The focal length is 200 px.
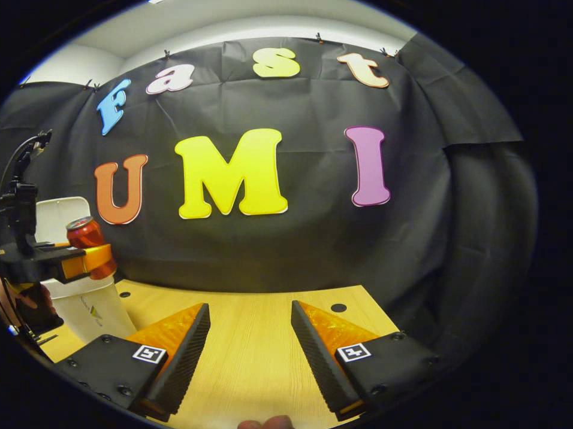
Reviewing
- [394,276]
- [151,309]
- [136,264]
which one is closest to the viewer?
[151,309]

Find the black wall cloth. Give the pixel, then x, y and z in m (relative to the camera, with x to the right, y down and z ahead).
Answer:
(286, 250), at (0.001, 0.141, 0.654)

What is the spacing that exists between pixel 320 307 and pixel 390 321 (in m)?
0.267

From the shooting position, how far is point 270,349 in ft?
1.308

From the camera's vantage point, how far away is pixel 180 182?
58.0 centimetres

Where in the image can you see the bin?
(92, 308)

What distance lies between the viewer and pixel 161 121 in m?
0.554

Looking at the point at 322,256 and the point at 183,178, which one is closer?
the point at 183,178

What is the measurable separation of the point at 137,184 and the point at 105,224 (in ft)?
0.944

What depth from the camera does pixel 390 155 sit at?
2.036 feet

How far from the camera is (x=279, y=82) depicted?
60.1 centimetres

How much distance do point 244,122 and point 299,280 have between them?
0.695 m

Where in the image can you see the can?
(84,233)

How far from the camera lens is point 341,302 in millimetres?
630

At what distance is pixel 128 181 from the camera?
0.554 meters

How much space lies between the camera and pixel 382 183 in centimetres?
63.1

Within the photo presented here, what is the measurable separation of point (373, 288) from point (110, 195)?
4.051 ft

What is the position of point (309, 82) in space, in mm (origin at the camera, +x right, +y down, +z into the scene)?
(127, -613, 609)

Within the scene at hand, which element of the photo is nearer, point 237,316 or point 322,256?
point 237,316

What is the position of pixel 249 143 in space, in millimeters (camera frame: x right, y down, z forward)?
(-116, -270, 589)
